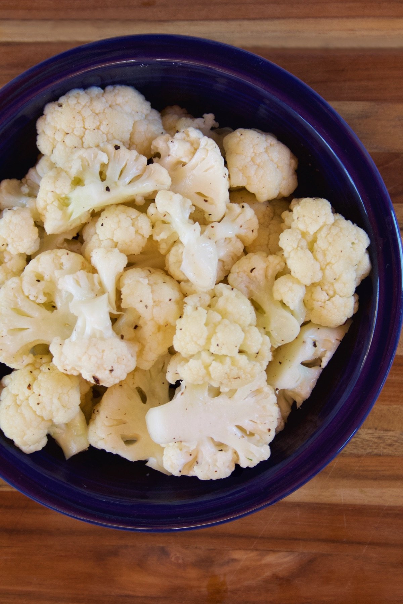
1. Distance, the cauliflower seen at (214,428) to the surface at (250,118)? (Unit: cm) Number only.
13.5
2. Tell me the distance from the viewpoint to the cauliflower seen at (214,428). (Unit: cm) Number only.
27.0
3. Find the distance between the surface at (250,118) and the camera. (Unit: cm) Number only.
28.6
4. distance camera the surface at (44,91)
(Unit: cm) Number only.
26.8
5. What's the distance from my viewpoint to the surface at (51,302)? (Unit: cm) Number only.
27.8
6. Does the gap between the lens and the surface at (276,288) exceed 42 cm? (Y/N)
N.
